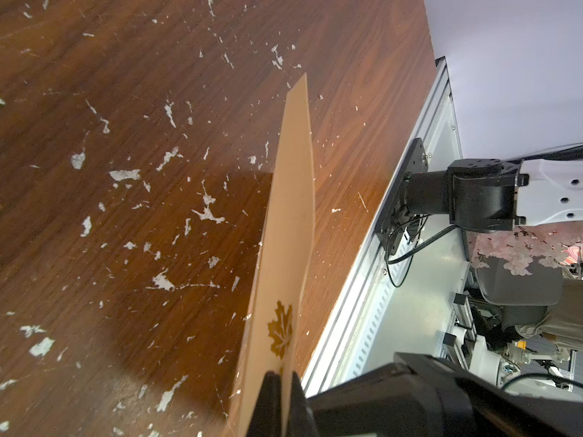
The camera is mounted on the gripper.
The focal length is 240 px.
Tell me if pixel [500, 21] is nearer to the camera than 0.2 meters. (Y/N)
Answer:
N
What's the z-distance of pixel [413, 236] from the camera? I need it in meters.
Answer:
0.47 meters
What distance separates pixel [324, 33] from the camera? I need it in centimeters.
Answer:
27 centimeters
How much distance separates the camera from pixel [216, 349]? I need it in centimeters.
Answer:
20 centimeters
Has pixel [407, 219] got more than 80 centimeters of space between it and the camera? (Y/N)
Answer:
N
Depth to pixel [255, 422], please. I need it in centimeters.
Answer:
7 centimeters
